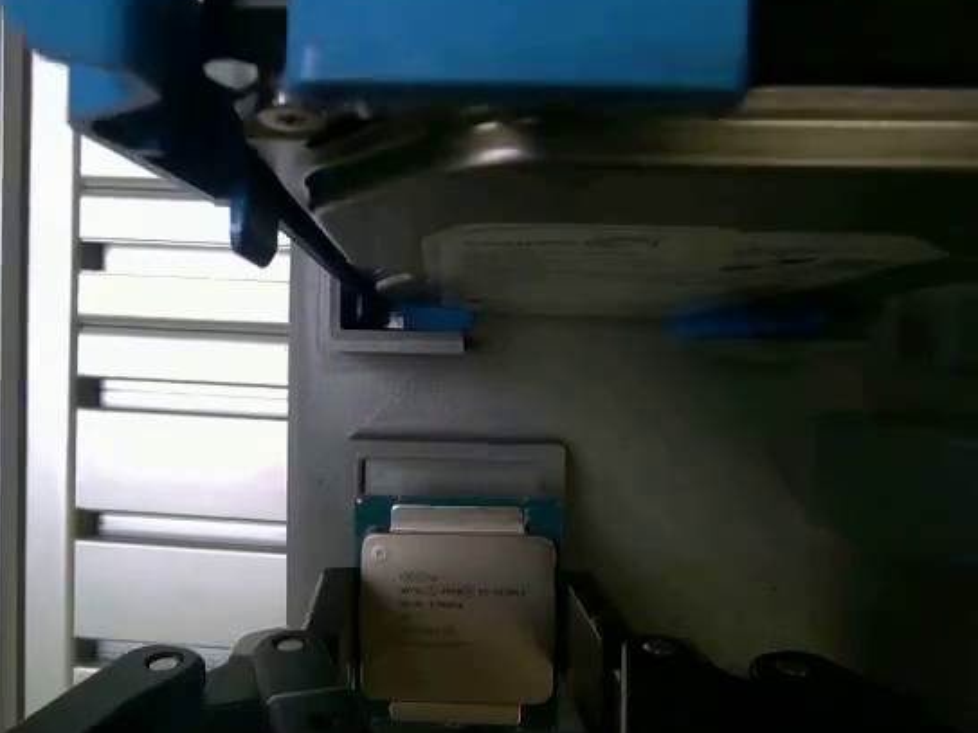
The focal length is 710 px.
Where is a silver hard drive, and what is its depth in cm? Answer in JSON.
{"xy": [638, 254], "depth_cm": 8.4}
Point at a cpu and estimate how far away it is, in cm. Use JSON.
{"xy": [458, 615], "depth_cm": 14.1}
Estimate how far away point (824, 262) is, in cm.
8.7
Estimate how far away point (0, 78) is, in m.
0.197
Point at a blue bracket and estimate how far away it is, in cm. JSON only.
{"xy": [510, 20], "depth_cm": 3.7}
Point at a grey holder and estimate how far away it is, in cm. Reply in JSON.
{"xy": [458, 469], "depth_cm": 18.1}
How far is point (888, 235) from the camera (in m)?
0.069
